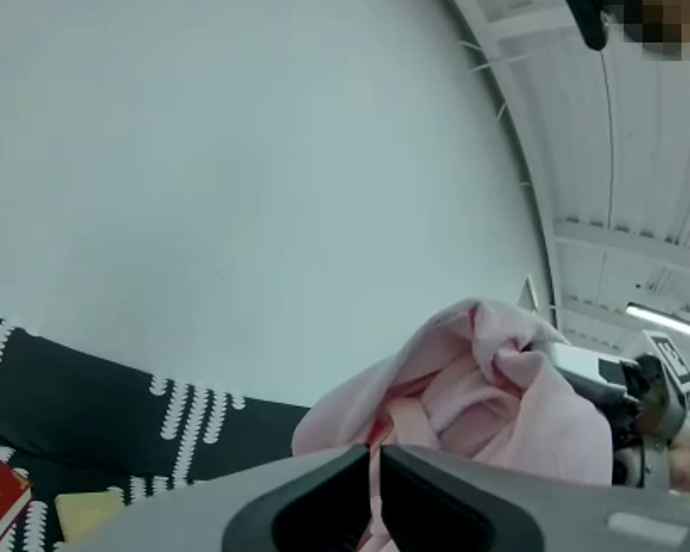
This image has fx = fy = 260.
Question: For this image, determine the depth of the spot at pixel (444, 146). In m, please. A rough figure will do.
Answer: Roughly 1.30 meters

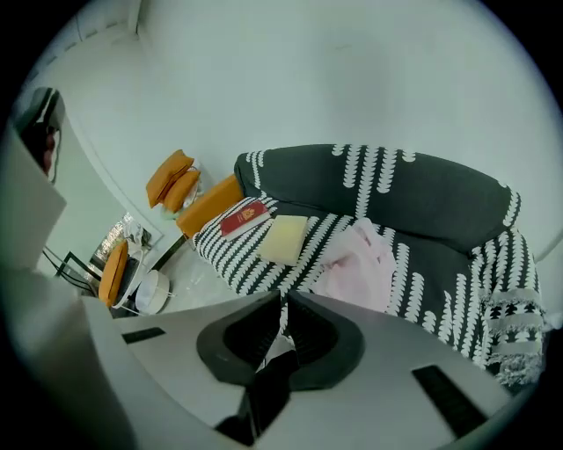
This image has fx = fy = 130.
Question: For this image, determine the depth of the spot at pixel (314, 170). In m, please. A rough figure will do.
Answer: Roughly 0.58 meters

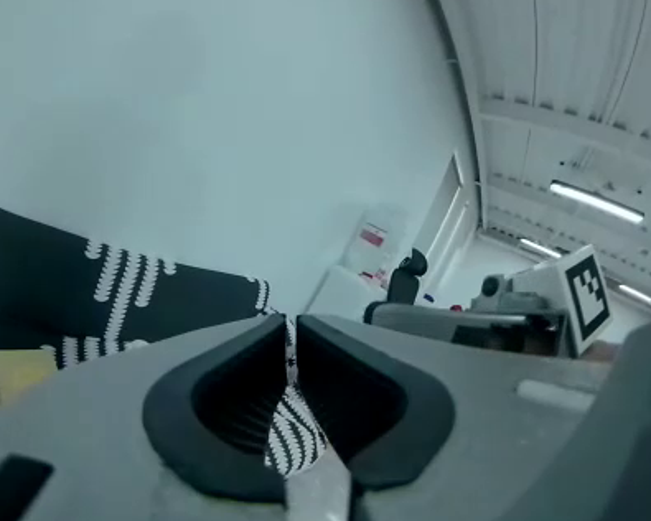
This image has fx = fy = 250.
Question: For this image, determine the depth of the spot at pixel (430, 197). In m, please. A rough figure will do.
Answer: Roughly 2.60 meters

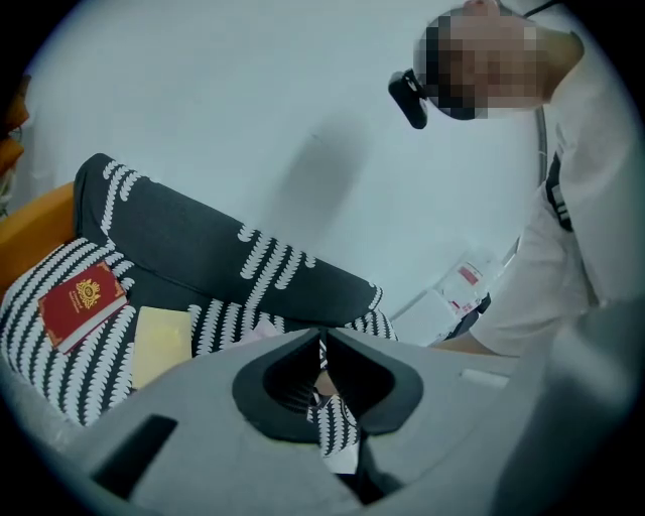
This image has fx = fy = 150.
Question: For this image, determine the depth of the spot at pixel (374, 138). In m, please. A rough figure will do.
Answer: Roughly 0.42 meters

